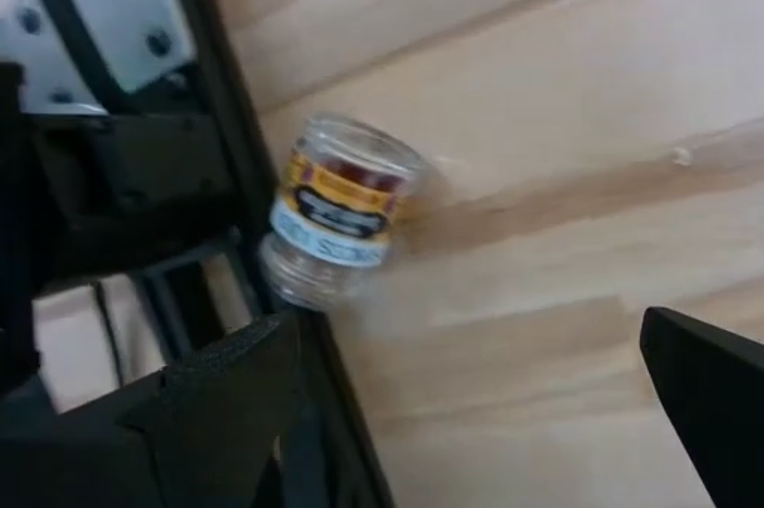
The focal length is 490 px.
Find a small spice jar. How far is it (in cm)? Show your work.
Location: (355, 171)
Edges: (280, 190), (388, 241)
Size in pixels = √((388 − 280)² + (241 − 190)²) = 119 px
Actual size ≈ 3.7 cm
Depth = focal length × actual size / size in pixels = 490 × 3.7 / 119 = 15.2 cm
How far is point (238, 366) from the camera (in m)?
0.079
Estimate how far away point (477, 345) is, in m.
0.184
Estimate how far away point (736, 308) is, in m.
0.153
